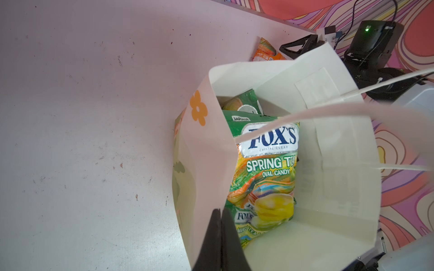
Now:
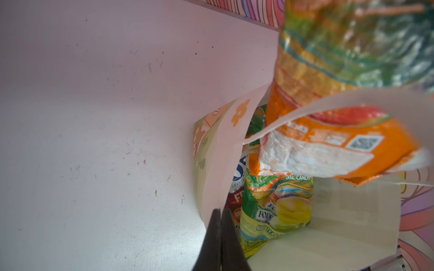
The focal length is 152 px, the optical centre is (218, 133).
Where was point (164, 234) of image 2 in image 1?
[149, 239]
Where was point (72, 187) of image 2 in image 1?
[38, 201]
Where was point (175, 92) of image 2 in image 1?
[150, 87]
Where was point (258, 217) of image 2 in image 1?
[237, 219]
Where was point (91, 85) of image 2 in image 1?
[50, 85]
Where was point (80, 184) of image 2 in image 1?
[47, 197]
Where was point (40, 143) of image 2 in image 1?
out of view
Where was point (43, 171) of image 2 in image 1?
[0, 187]
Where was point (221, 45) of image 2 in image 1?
[199, 33]
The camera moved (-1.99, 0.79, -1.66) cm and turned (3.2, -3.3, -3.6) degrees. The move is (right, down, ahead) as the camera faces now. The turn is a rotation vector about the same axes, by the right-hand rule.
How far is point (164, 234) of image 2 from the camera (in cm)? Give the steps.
Match in image 1: (149, 239)
Lens distortion: small, but non-square pixels can throw off triangulation
Estimated depth ~ 30.3 cm
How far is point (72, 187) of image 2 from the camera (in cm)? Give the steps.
Match in image 1: (38, 201)
Lens distortion: small
With the camera's turn undone = (38, 201) rotated by (-3.2, 3.3, 3.6) degrees = (50, 196)
Shift in x = 50 - 72 = -22 px
Pixels from centre = 50 - 218 = -168 px
Depth = (focal length * move right - pixels from centre * move ahead) / shift = (152 * (-1.99) - (-168) * (-1.66)) / (-22) = (-302.48 - 278.88) / (-22) = -581.36 / (-22) = 26.4 cm
